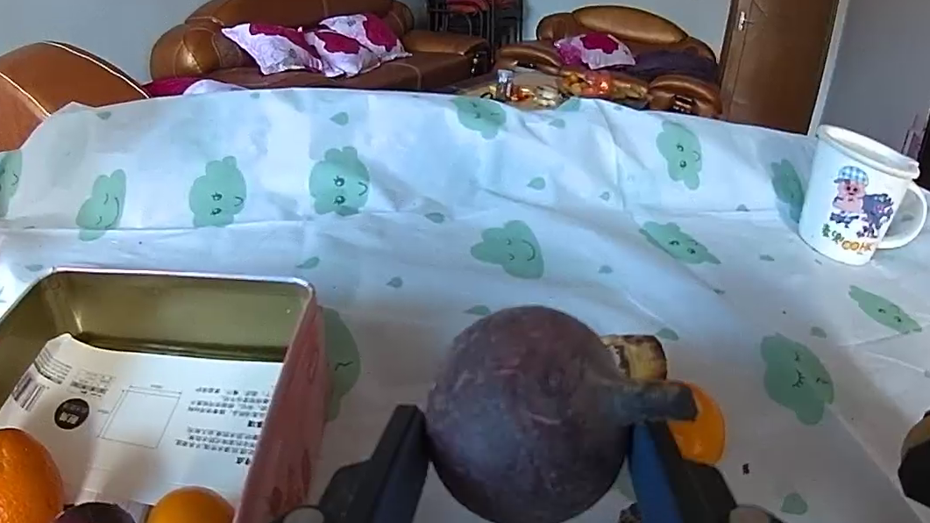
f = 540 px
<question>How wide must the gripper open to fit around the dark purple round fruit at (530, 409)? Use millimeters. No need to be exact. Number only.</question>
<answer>42</answer>
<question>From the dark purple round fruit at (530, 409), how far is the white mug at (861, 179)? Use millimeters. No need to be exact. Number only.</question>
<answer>383</answer>
